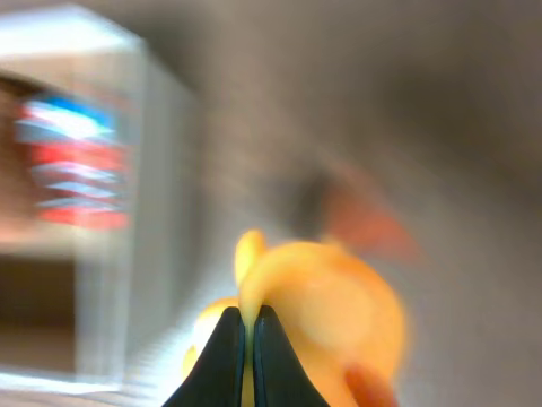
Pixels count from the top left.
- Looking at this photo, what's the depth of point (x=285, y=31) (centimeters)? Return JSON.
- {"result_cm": 27.4}
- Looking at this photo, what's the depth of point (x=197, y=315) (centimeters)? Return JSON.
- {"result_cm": 27.0}
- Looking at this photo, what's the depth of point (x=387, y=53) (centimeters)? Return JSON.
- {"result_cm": 26.3}
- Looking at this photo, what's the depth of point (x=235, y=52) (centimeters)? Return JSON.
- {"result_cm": 27.9}
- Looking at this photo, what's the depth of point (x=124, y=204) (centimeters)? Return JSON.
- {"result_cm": 20.0}
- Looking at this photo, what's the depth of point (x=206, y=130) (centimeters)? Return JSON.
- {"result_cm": 27.8}
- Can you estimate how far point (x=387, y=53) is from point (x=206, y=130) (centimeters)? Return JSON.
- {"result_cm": 14.2}
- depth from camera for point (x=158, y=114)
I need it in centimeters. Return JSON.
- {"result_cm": 24.0}
